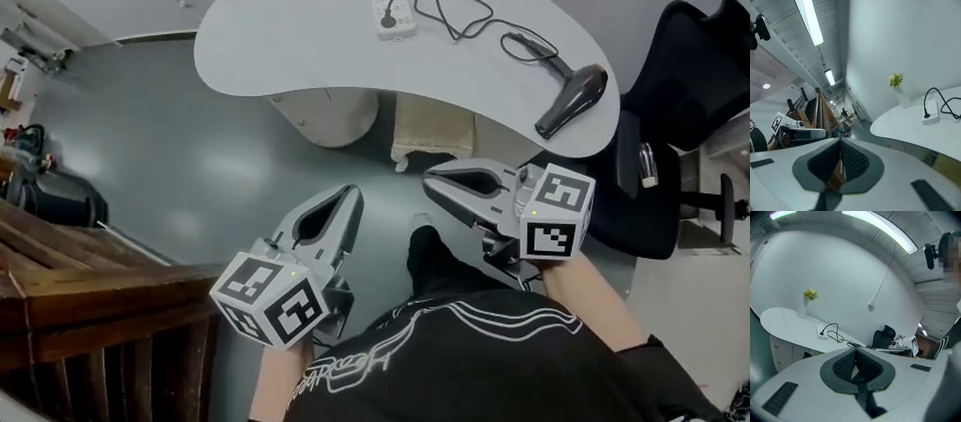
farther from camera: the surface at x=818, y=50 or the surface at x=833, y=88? surface at x=833, y=88
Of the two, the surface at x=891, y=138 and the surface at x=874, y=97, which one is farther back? surface at x=874, y=97
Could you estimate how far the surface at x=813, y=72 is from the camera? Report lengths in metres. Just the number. 2.05
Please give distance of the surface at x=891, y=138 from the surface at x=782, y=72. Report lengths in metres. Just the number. 3.25
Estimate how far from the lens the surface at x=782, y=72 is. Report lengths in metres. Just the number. 1.69
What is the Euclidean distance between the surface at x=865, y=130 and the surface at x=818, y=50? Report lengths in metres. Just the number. 3.03
